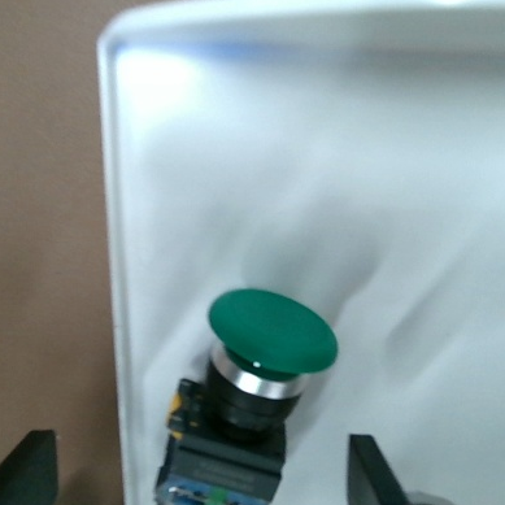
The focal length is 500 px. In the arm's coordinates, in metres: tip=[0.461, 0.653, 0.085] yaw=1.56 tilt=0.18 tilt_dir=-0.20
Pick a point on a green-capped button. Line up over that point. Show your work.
Green-capped button: at (255, 397)
Where the gripper would land: (213, 395)
Gap right in the image ≈ 0.017 m
Gap up in the image ≈ 0.002 m
Image right, in the arm's axes = (cos(yaw), sin(yaw)) = (cos(1.56), sin(1.56)) = (0.011, 1.000)
Image up, in the arm's axes = (-sin(yaw), cos(yaw)) = (-1.000, 0.011)
Move = gap right × image right + gap up × image up = 0.017 × (0.011, 1.000) + 0.002 × (-1.000, 0.011) = (-0.002, 0.017) m
Goal = tip + move = (0.461, 0.653) + (-0.002, 0.017) = (0.459, 0.670) m
Length of the move = √((-0.002)² + 0.017²) = 0.017 m
Lined up before the move (within 0.02 m)? 0.017 < 0.02, so yes
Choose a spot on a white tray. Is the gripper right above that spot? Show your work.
White tray: at (443, 186)
Where the gripper would land: (213, 395)
Gap right in the image ≈ 0.096 m
Gap up in the image ≈ 0.075 m
Image right, in the arm's axes = (cos(yaw), sin(yaw)) = (cos(1.56), sin(1.56)) = (0.011, 1.000)
Image up, in the arm's axes = (-sin(yaw), cos(yaw)) = (-1.000, 0.011)
Move = gap right × image right + gap up × image up = 0.096 × (0.011, 1.000) + 0.075 × (-1.000, 0.011) = (-0.074, 0.097) m
Goal = tip + move = (0.461, 0.653) + (-0.074, 0.097) = (0.387, 0.750) m
Length of the move = √((-0.074)² + 0.097²) = 0.122 m
Lined up (within 0.02 m)? 0.122 ≥ 0.02, so no
